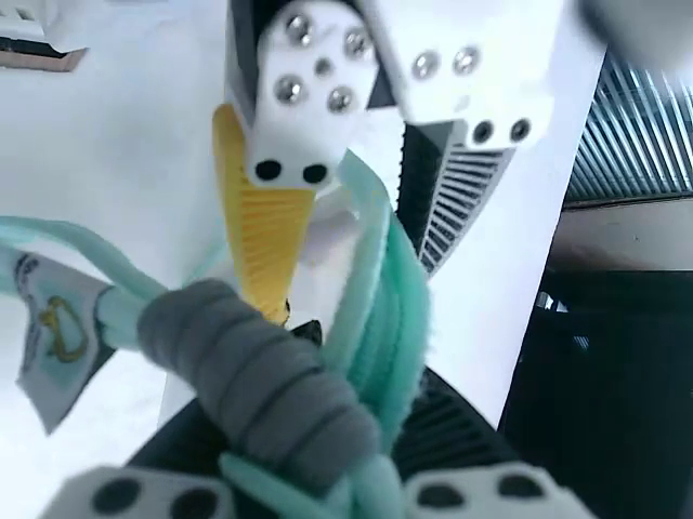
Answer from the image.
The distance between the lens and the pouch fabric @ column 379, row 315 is 108 millimeters.
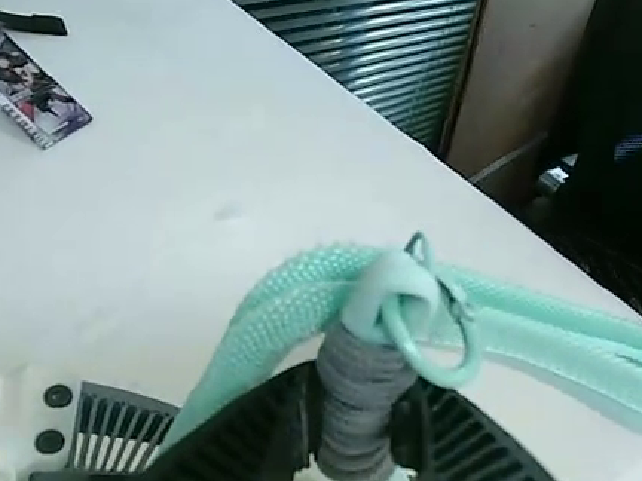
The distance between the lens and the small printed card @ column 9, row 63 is 481 millimeters.
